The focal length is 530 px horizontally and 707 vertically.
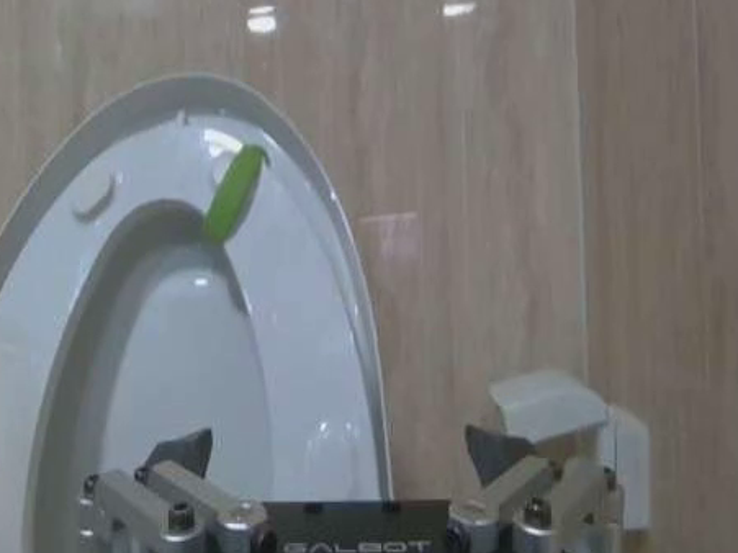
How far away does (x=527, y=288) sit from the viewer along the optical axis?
0.735 m

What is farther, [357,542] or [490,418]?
[490,418]

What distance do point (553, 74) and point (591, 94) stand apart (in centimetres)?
5.5

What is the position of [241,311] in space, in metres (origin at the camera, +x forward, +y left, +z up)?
(0.480, 0.118, -0.025)

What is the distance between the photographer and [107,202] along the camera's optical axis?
452 mm

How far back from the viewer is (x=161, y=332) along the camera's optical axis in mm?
481

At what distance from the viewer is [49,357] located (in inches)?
16.60

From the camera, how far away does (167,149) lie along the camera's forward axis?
463 mm

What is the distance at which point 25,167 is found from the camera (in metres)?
0.736

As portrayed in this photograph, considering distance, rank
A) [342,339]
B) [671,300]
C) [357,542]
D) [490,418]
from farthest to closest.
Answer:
[490,418], [671,300], [342,339], [357,542]

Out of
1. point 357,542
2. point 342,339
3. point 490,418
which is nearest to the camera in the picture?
point 357,542

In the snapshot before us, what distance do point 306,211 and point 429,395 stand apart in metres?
0.363

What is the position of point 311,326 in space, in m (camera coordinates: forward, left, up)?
(0.417, 0.046, -0.031)

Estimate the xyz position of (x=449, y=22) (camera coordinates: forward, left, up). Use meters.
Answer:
(0.741, -0.109, 0.261)

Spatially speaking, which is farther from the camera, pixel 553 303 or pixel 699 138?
pixel 553 303

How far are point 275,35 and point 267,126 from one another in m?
0.311

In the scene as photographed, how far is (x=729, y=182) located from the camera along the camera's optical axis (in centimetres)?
46.3

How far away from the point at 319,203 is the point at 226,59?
0.380 meters

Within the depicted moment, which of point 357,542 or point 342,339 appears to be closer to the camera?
point 357,542

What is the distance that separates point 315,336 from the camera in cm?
41.5

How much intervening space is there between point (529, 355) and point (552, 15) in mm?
347

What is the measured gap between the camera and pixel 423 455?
28.99 inches

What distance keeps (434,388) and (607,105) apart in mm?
346
